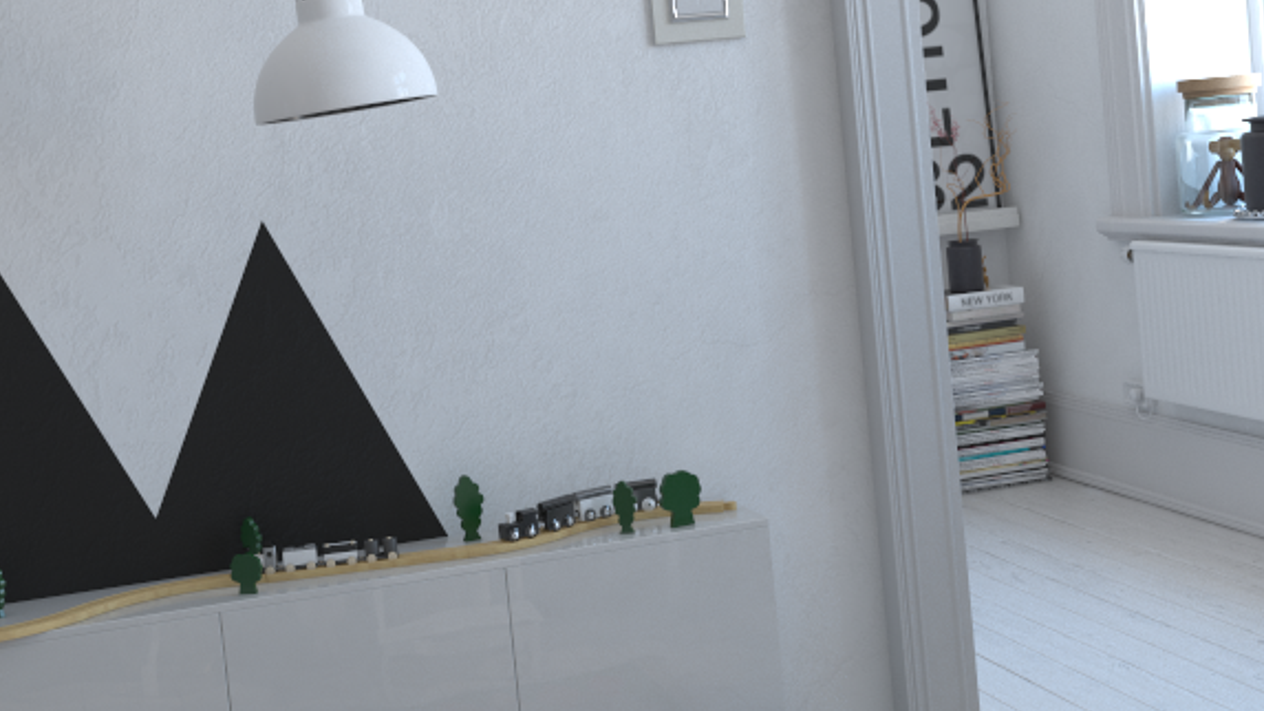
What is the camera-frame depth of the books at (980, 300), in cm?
550.4
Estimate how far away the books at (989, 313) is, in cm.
549.6
